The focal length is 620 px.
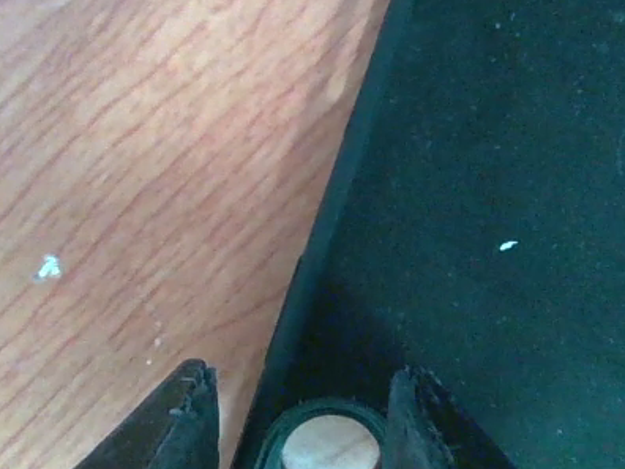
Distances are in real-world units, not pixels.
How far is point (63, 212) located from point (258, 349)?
40mm

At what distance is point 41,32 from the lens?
0.318 feet

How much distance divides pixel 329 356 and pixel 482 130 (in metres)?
0.04

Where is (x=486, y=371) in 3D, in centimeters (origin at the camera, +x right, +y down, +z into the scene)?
(2.8, 2.2, 10.1)

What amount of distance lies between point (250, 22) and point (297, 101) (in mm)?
15

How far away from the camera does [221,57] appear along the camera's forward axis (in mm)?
98

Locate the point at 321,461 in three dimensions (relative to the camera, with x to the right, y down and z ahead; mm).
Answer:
(1, 37, 105)

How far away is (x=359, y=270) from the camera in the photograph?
0.10 metres

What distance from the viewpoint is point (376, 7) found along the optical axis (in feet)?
0.32

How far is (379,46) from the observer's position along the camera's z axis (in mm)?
97

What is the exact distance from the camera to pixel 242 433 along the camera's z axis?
0.10 metres

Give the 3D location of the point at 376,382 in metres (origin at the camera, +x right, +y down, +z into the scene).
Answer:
(0.010, 0.024, 0.102)

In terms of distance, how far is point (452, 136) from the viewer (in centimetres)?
9.6

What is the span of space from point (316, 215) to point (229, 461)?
0.141ft

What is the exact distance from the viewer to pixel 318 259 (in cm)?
10.0

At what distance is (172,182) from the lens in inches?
3.99
